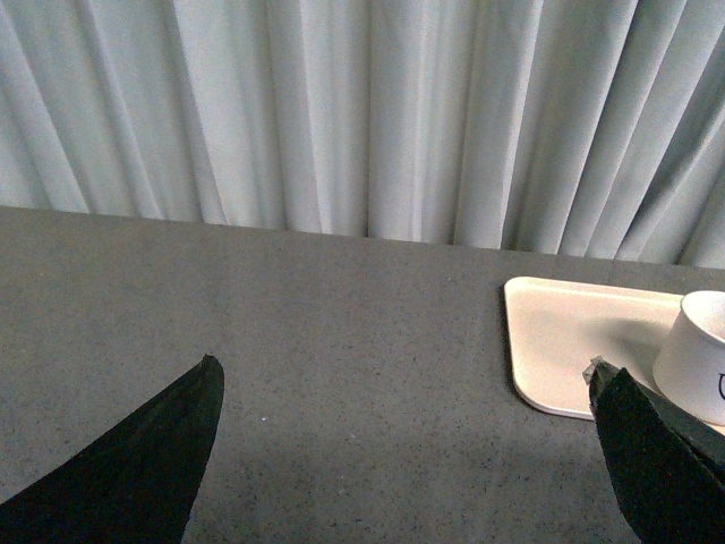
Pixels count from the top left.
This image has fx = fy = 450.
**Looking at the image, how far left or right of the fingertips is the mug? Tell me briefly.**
That's 10.4 in right.

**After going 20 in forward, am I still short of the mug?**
no

